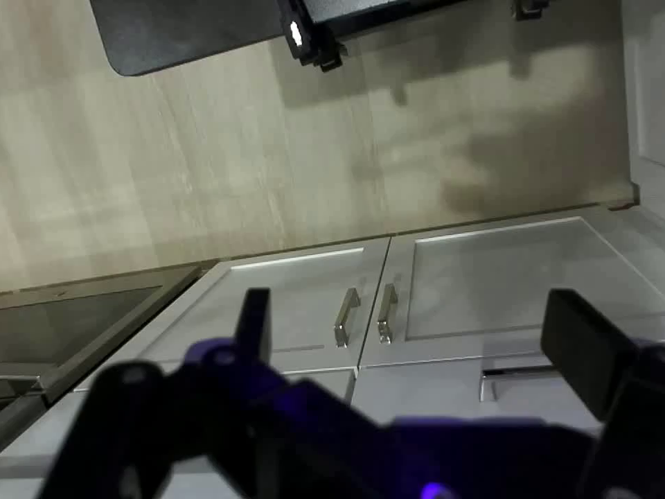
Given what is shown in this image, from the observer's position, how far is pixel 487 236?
103.2 cm

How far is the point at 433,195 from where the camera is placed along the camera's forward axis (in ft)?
3.630

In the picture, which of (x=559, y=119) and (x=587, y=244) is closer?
(x=587, y=244)

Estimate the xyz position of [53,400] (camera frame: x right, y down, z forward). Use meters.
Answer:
(-0.384, 0.208, 0.682)

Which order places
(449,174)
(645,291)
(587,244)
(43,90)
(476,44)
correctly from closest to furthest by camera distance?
(645,291), (587,244), (476,44), (449,174), (43,90)

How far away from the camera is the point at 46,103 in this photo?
3.869ft

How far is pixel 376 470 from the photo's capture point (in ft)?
0.242

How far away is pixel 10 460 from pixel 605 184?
1096 mm

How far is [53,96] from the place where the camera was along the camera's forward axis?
3.844ft

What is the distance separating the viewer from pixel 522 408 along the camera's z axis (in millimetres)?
497

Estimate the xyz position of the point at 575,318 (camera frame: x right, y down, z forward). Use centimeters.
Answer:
(6.7, 1.9, 14.3)

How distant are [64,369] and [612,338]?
0.777m

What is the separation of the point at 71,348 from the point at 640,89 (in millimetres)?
1084

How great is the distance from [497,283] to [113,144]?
3.013 feet

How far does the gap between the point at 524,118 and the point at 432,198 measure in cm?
23.8

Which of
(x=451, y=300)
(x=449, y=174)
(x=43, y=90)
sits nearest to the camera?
(x=451, y=300)

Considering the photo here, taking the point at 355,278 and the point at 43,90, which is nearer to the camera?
the point at 355,278

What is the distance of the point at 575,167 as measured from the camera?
1045 mm

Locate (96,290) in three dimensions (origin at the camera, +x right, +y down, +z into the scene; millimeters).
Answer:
(-548, 94, 1157)

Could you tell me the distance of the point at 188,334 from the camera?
81.1cm

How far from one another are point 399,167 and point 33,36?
0.880 metres

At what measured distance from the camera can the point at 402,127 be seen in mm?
1075

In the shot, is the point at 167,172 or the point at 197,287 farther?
the point at 167,172
